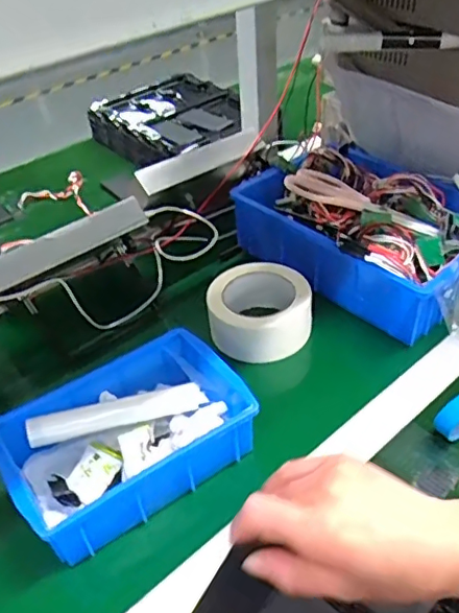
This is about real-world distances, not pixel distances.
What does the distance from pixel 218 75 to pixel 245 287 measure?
0.503 meters

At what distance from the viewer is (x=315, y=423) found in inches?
26.06

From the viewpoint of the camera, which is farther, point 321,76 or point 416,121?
point 321,76

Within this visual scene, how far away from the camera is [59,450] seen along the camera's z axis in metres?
0.532

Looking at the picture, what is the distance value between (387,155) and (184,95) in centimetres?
45.1

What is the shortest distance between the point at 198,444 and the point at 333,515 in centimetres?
20.0

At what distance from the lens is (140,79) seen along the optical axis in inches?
43.84

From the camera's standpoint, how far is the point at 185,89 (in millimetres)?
1074

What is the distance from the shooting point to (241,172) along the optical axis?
34.22 inches

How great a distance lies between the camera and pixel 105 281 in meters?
0.784

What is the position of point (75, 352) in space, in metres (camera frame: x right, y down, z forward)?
(-0.171, 0.051, 0.663)

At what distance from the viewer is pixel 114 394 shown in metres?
0.563

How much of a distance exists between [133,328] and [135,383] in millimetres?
136

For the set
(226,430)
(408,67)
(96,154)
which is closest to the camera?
(226,430)

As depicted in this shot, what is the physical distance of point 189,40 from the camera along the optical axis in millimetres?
996

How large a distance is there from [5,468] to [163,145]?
58.3 cm

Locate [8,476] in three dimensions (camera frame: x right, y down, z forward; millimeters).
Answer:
(-170, 131, 460)

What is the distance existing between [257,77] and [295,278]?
33.4 centimetres

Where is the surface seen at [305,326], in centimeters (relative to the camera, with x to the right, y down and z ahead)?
(8.1, 2.1, 62.5)

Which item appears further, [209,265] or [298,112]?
[298,112]

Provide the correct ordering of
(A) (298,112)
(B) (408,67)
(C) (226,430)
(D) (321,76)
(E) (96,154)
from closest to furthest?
(C) (226,430) → (B) (408,67) → (D) (321,76) → (A) (298,112) → (E) (96,154)

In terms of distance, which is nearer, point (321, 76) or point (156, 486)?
point (156, 486)

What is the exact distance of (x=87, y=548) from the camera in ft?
1.516
